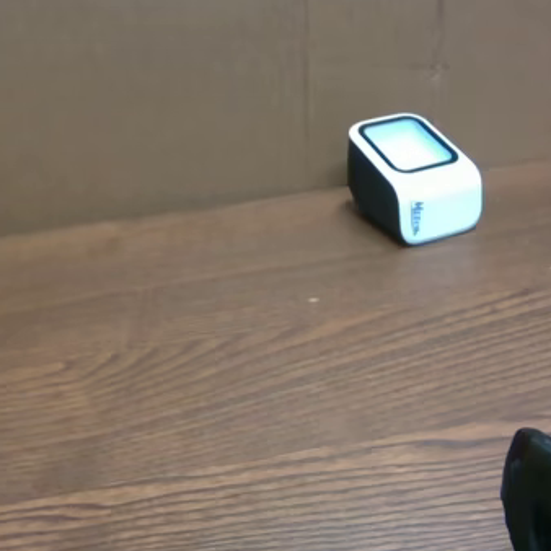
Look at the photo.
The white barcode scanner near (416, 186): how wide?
Approximately 114 mm
